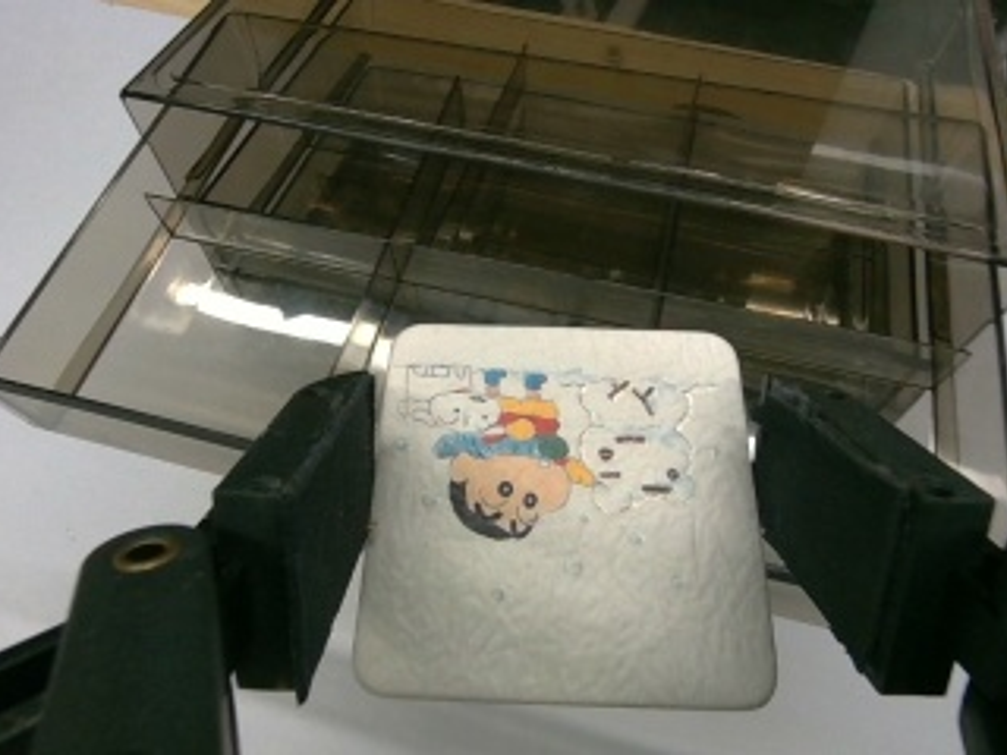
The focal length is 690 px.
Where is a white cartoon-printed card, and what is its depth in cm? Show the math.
Pixel: (564, 574)
Edge pixels: (376, 510), (756, 521)
Size in the image = sqrt((756 - 376)^2 + (521 - 510)^2) = 380 px
True size ≈ 5.1 cm
Distance = focal length * true size / size in the image = 690 * 5.1 / 380 = 9.3 cm
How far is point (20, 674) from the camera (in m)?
0.061
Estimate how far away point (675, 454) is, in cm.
9.4
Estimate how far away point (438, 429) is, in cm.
9.6
